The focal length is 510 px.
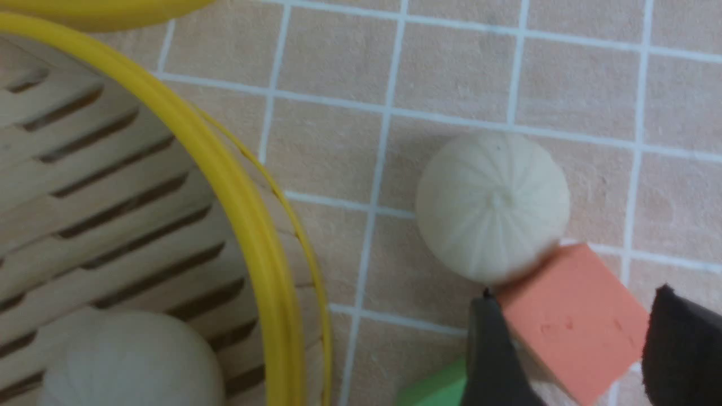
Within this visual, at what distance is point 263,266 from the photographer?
12.6cm

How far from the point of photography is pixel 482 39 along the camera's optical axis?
213 mm

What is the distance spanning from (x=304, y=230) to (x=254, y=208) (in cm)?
6.8

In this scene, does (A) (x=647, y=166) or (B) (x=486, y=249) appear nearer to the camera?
(B) (x=486, y=249)

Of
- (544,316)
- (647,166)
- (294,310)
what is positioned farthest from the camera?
(647,166)

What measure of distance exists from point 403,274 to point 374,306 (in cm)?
1.7

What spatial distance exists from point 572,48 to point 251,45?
0.13 metres

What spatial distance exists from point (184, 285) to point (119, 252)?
1.04 inches

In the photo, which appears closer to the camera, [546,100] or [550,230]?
[550,230]

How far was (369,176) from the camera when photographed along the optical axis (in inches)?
8.21

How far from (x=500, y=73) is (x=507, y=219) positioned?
7.5 centimetres

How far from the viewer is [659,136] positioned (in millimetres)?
201

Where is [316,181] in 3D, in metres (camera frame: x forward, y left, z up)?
(0.210, 0.023, 0.013)

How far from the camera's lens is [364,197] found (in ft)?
0.68

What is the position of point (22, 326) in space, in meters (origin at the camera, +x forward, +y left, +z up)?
(0.173, 0.118, -0.039)

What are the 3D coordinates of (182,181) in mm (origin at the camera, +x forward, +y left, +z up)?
(175, 64, 10)

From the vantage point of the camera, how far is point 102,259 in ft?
0.57

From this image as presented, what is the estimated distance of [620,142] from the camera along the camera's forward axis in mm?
202

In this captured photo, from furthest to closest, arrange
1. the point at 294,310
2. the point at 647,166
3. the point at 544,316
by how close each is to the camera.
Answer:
the point at 647,166 → the point at 544,316 → the point at 294,310

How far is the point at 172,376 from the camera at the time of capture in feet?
0.53

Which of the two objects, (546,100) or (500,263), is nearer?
(500,263)

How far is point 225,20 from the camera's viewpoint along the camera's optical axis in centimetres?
22.3

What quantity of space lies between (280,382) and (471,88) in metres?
0.14
